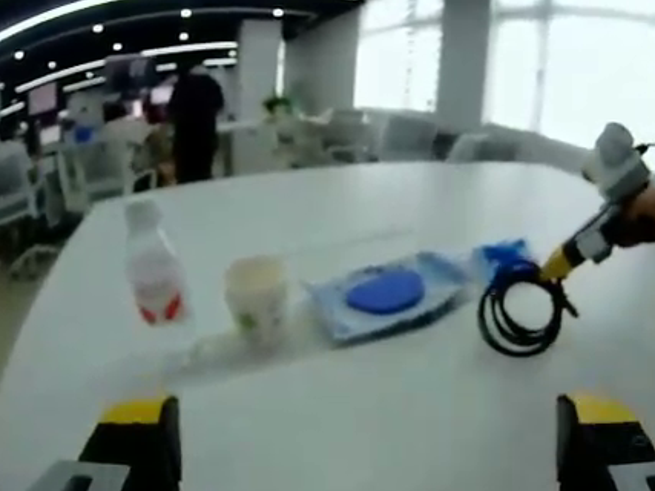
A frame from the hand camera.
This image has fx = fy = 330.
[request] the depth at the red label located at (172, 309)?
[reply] 25.2 centimeters
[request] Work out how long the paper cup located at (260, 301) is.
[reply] 9.0 centimeters
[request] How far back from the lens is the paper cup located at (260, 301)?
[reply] 29.0 centimeters
